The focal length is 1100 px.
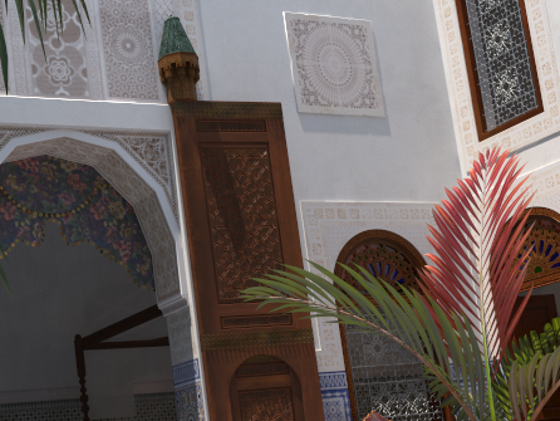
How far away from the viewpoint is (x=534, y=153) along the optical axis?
19.0 feet

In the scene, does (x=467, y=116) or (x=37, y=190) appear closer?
(x=37, y=190)

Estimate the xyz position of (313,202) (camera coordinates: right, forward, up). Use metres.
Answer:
(0.16, 5.63, 0.03)

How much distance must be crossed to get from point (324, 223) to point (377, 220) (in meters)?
0.33

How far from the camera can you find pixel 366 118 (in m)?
5.97

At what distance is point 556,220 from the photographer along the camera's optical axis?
18.5ft

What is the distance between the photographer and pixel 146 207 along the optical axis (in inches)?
209

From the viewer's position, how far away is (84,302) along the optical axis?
7.82m

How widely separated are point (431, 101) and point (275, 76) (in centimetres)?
100

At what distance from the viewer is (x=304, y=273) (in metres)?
4.72

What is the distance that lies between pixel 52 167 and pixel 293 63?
140 cm

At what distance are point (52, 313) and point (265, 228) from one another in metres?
2.88

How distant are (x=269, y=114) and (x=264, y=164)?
0.26m

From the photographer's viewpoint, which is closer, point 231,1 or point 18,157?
point 18,157

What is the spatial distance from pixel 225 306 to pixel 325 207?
868 millimetres

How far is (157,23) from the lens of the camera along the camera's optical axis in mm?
5431

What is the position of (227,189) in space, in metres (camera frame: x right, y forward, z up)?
(-0.25, 5.28, 0.10)

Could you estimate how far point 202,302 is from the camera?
5.06 metres

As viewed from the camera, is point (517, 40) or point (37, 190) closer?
point (37, 190)

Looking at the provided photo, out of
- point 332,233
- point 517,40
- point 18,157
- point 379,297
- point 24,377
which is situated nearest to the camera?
point 379,297

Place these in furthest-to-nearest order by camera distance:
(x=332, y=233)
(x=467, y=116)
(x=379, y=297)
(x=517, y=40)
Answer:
(x=517, y=40) → (x=467, y=116) → (x=332, y=233) → (x=379, y=297)

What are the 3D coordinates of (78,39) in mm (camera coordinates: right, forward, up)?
(-946, 5169, 801)

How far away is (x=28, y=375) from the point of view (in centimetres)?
744
